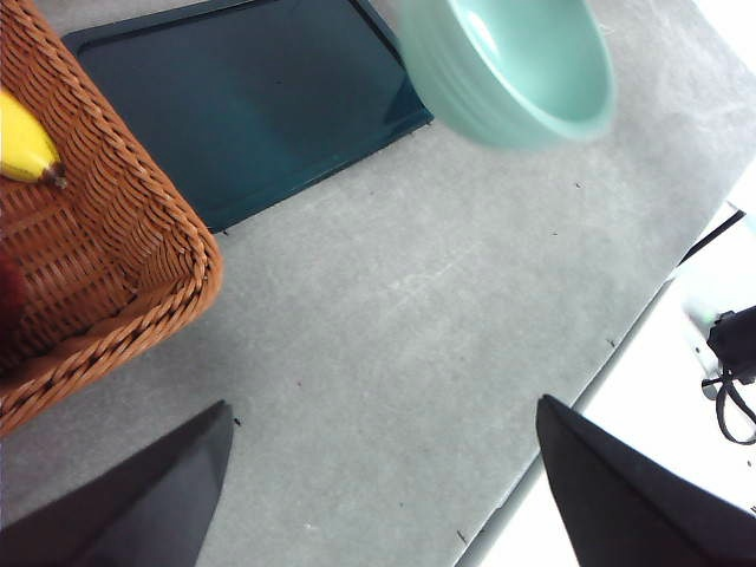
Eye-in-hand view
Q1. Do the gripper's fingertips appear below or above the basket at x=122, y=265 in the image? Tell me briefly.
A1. The gripper's fingertips appear below the basket at x=122, y=265 in the image.

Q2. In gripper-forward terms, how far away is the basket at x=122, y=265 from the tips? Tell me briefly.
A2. 18.5 cm more.

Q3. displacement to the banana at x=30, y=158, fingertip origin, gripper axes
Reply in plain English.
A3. Approximately 18.2 cm to the left, 3.5 cm up and 17.2 cm forward.

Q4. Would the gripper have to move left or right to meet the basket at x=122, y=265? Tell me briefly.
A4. Left, judging by the image.

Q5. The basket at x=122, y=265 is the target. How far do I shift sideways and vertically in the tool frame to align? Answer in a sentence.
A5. In gripper coordinates, pointing the fingers straight at the basket at x=122, y=265 calls for a shift of 15.1 cm to the left and 2.6 cm down.

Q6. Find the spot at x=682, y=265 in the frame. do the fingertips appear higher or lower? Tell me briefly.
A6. The fingertips are lower in the frame.

